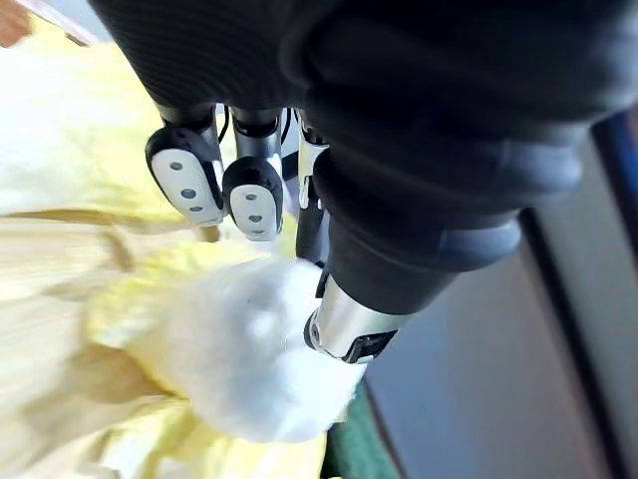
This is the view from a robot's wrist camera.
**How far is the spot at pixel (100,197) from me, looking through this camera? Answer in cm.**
17.7 cm

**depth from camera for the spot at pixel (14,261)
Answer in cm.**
13.9 cm

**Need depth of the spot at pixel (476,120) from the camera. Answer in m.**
0.045 m

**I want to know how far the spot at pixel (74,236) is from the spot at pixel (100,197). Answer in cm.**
2.8 cm

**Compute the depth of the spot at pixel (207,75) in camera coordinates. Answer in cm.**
7.2 cm

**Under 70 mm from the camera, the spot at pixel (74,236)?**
no

